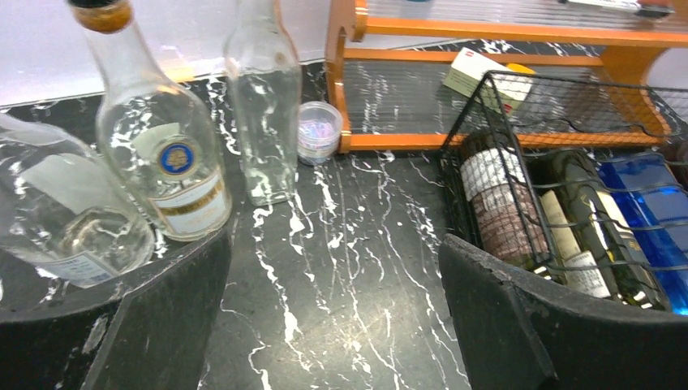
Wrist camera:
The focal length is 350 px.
Which side of the dark bottle @ [514, 243], right or left from the camera's view, is nearer to the white-necked bottle @ [75, 229] for a hand to reach in? Answer: left
In which direction, left or right, would the white-necked bottle @ [75, 229] travel across the frame if it were brought toward the middle? Answer: right
If the dark bottle @ [514, 243] were moved farther out on its current side of the gripper, which way would it go in the image, left or right? Answer: right
If the camera may only move in a straight line, which of the white-necked bottle @ [75, 229] or the wine bottle @ [651, 198] is the shorter trip to bump? Answer: the white-necked bottle
